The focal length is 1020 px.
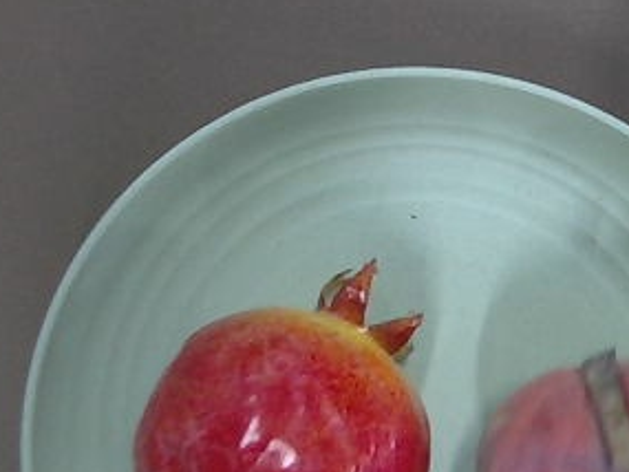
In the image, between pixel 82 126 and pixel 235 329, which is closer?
pixel 235 329

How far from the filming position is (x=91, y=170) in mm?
325

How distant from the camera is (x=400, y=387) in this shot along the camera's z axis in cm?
26.8

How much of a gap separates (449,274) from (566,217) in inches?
1.56

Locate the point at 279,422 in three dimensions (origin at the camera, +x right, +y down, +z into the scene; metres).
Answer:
(-0.008, 0.045, 0.251)

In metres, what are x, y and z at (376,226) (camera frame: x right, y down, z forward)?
(0.019, -0.003, 0.312)

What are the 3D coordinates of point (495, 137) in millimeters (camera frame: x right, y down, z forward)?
(54, -29, 297)

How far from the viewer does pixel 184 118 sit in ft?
1.051

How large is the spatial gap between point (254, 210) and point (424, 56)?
7.1 cm

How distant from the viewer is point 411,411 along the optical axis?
0.267m

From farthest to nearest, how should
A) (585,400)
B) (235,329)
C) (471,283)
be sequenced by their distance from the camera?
(471,283)
(585,400)
(235,329)

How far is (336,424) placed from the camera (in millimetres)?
253

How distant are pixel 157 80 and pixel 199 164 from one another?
40 mm

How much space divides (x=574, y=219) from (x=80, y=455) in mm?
164

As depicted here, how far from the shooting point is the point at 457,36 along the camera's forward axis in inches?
12.17

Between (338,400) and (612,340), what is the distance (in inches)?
3.99

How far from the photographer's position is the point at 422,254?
0.312 metres

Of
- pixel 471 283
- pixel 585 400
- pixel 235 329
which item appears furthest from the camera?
pixel 471 283

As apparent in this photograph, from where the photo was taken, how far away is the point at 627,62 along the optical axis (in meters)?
0.305

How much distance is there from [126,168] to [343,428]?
0.118 m

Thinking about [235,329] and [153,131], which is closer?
[235,329]

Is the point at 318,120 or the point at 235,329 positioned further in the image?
the point at 318,120

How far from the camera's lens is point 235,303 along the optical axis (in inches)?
12.47
